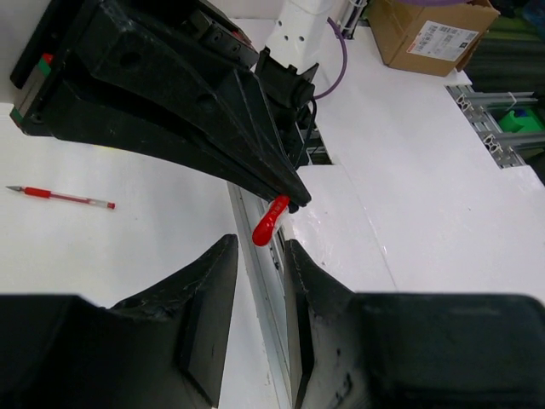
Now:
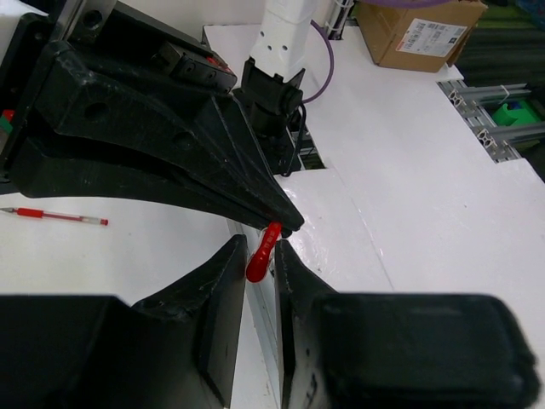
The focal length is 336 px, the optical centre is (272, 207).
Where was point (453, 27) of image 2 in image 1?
[465, 32]
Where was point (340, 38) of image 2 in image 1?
[351, 38]
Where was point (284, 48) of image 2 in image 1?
[301, 38]
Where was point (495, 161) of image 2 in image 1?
[500, 166]
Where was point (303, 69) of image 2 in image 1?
[317, 64]
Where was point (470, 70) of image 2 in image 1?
[477, 79]
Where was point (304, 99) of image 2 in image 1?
[315, 95]
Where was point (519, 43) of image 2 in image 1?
[525, 55]
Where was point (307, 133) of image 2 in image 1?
[316, 129]
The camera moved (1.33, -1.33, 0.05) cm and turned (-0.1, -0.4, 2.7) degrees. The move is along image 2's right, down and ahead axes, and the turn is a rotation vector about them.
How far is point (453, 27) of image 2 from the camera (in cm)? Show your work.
Match in image 1: (465, 32)
Lens distortion: small
Corrected for the turn = (465, 32) rotated by (0.1, 0.4, -2.7) degrees = (460, 22)
Disparity in x = 460 - 453 = 7 px, too small to triangulate
Depth by eye ≈ 68.9 cm
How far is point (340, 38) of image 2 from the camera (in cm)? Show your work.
Match in image 1: (351, 38)
Lens distortion: small
Corrected for the turn = (351, 38) rotated by (0.1, 0.4, -2.7) degrees = (345, 33)
Disparity in x = 345 - 340 = 5 px, too small to triangulate
Depth by eye ≈ 79.4 cm
